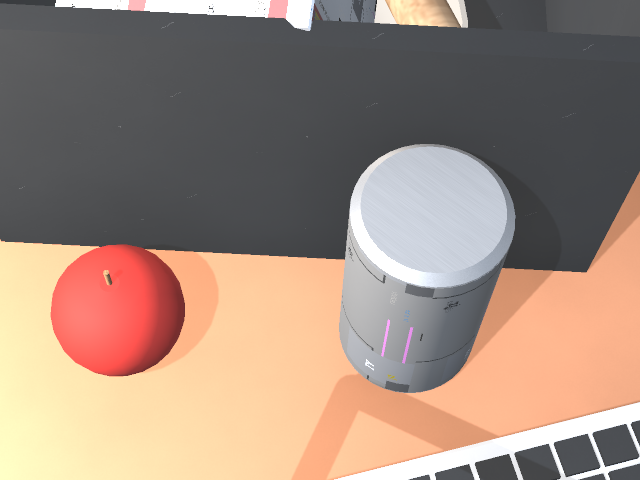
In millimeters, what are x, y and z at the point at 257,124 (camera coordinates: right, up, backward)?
(-26, 48, -449)

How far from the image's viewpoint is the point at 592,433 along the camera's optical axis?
1.623 ft

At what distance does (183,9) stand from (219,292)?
0.550 feet

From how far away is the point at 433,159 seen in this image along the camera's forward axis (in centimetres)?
43.6

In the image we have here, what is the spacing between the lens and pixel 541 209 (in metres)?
0.498

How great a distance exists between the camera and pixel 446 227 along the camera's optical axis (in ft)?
1.381

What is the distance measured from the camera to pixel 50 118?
452 mm

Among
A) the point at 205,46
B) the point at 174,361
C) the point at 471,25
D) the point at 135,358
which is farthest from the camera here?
the point at 471,25

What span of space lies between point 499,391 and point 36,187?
0.240 metres

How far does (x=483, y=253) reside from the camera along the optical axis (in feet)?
1.364

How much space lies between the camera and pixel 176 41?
40.4cm

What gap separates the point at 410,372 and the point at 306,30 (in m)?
0.169

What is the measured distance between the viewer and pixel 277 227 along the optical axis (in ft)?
1.722

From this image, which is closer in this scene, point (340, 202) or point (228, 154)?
point (228, 154)

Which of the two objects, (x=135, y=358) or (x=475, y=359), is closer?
(x=135, y=358)

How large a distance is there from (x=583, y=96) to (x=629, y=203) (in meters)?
0.166

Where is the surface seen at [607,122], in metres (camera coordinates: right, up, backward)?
(0.116, 0.048, -0.436)
